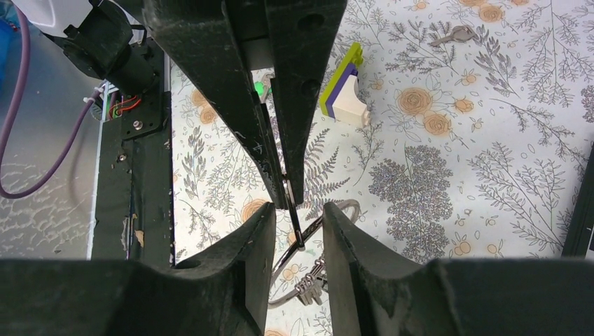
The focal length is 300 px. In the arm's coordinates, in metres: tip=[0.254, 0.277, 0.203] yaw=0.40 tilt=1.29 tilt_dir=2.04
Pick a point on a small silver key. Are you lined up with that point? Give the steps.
Small silver key: at (463, 33)
Going straight down, the gripper lands at: (344, 258)
Gap right in the picture: about 0.172 m
Gap up in the picture: about 0.274 m
Picture right, in the arm's axes = (cos(yaw), sin(yaw)) = (cos(0.40), sin(0.40)) = (0.921, 0.389)
Picture up, in the arm's axes = (-sin(yaw), cos(yaw)) = (-0.389, 0.921)
Move = gap right * picture right + gap up * picture up = 0.172 * (0.921, 0.389) + 0.274 * (-0.389, 0.921) = (0.052, 0.319) m
New position = tip + move = (0.254, 0.277) + (0.052, 0.319) = (0.306, 0.596) m
Distance to move = sqrt(0.052^2 + 0.319^2) = 0.323 m
Lined up (within 0.02 m)? 0.323 >= 0.02, so no
